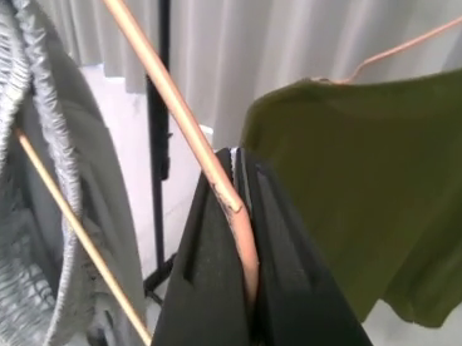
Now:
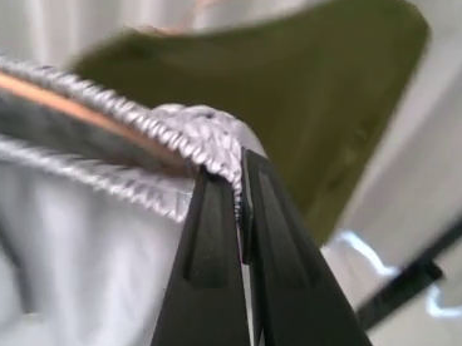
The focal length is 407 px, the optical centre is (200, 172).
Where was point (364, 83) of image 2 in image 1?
out of view
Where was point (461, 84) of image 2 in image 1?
out of view
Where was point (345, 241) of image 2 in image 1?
out of view
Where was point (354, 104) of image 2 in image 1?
out of view
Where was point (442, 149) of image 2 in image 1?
out of view
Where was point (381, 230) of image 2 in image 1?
out of view
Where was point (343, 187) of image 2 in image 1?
out of view
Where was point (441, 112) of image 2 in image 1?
out of view
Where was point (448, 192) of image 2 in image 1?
out of view
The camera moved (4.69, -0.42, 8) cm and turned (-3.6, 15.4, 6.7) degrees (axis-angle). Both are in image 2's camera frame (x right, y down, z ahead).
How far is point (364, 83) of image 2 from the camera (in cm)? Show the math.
In image 1: out of view, so can't triangulate
Estimated depth ≈ 48.6 cm
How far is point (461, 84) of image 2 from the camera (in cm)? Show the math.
In image 1: out of view, so can't triangulate
Estimated depth ≈ 90.8 cm
